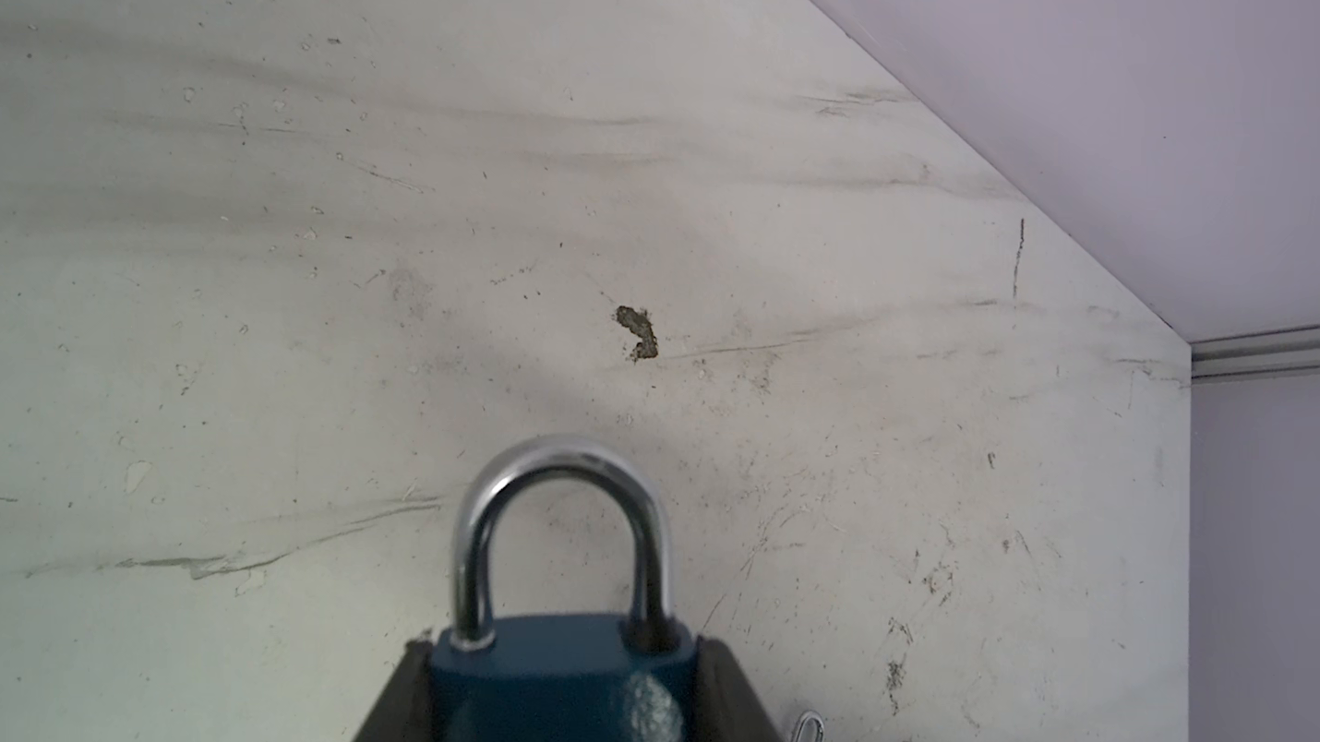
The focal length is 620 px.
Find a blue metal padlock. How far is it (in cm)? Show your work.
Location: (563, 695)
Edges: (429, 663), (695, 663)
Span in pixels = 695 - 429 = 266 px
Real span ≈ 3.4 cm
Depth = focal length * real span / span in pixels = 620 * 3.4 / 266 = 7.9 cm
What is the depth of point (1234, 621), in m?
0.545
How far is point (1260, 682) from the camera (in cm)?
52.1
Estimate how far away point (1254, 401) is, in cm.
59.6
